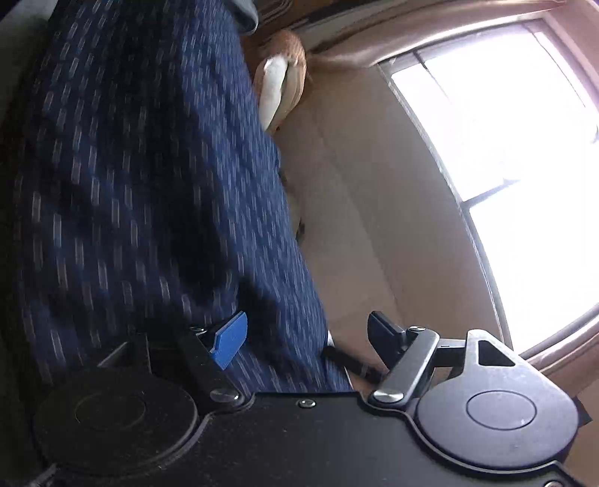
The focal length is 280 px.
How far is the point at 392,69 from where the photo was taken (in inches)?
41.72

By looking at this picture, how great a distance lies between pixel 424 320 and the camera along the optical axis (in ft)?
3.533

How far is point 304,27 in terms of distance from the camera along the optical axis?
38.71 inches

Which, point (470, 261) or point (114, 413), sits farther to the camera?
point (470, 261)

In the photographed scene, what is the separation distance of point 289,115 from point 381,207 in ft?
1.798

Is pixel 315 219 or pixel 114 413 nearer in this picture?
pixel 114 413

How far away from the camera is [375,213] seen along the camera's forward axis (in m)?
1.078

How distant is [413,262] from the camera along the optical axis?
41.89 inches

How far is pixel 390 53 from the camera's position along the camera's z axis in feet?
3.185

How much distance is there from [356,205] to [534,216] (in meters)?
0.824

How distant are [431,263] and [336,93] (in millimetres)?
811

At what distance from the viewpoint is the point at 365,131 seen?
1.053 m

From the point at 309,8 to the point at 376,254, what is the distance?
1262 mm

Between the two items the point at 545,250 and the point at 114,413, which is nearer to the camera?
the point at 114,413

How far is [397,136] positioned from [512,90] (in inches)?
27.50

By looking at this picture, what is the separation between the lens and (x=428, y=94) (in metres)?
1.049

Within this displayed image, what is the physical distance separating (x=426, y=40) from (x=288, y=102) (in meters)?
0.716

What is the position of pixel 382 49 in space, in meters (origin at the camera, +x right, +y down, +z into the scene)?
(0.329, -0.845, 0.946)

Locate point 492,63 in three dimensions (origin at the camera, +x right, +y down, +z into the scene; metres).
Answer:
(0.918, -0.901, 0.917)

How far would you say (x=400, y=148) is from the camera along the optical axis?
1030 millimetres

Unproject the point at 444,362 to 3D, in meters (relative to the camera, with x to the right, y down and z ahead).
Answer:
(0.049, 0.041, 0.085)
